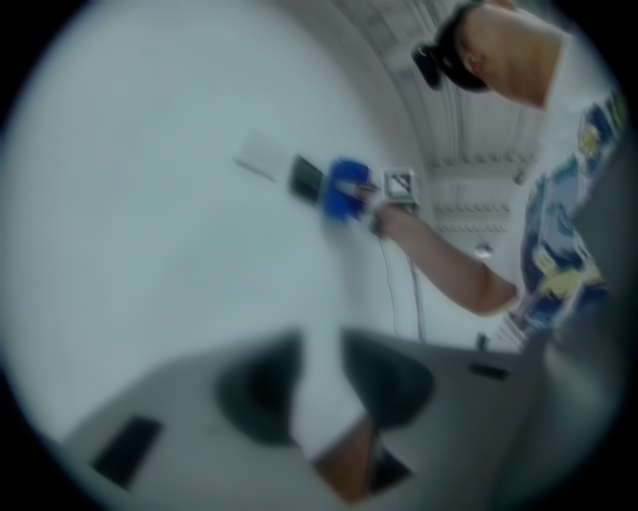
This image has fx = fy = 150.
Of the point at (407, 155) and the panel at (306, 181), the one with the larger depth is the point at (407, 155).
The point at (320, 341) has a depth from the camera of three hundred seventy-eight millimetres.
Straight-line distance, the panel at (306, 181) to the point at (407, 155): one thousand three hundred forty millimetres.
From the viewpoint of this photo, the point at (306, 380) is three hundred forty-one millimetres away.
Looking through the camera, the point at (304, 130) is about three hundred twenty-seven millimetres away.
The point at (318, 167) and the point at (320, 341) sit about four hundred seventy-one millimetres from each other.
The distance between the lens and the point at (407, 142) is one thousand one hundred fifty-three millimetres.
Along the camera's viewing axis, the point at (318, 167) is three hundred sixty-five millimetres out.
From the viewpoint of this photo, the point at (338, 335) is four hundred thirty-one millimetres away.
